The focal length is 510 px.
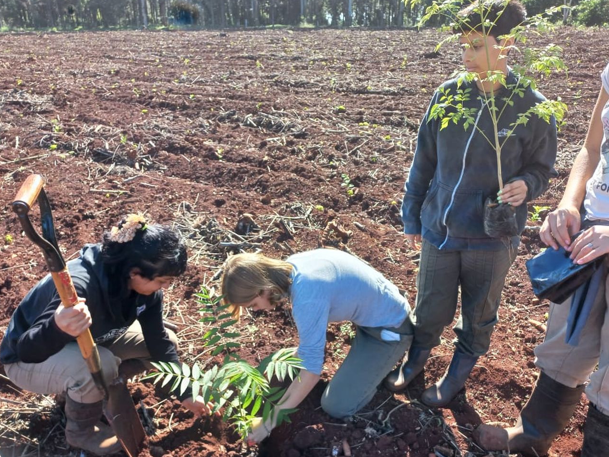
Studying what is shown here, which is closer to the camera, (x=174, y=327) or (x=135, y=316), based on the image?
(x=135, y=316)

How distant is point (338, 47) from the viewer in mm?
16825

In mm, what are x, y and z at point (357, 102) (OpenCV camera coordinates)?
(904, -2129, 8732)

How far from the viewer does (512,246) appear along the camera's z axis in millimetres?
2618

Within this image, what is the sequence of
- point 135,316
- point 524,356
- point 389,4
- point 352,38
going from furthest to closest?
point 389,4 → point 352,38 → point 524,356 → point 135,316

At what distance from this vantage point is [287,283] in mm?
2464

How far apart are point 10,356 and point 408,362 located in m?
2.09

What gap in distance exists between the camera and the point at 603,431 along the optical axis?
6.69 ft

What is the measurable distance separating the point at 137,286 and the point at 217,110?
6.24m

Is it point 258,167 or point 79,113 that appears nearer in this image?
point 258,167

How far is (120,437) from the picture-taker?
2368mm

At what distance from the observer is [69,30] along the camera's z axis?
31.5 meters

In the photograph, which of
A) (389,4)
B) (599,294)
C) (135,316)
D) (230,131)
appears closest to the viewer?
(599,294)

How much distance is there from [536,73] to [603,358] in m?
8.50

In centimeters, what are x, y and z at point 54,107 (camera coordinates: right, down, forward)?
(-406, -196, 842)

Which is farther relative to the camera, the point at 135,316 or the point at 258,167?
the point at 258,167

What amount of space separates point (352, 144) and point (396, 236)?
7.80 feet

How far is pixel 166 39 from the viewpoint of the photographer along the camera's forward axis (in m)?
20.7

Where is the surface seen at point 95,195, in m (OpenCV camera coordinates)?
(-2.11, -0.33, 5.24)

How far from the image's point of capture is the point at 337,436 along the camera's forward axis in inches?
103

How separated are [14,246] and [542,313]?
4.17 m

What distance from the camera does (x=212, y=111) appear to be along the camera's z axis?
8145 millimetres

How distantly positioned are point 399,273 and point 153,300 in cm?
206
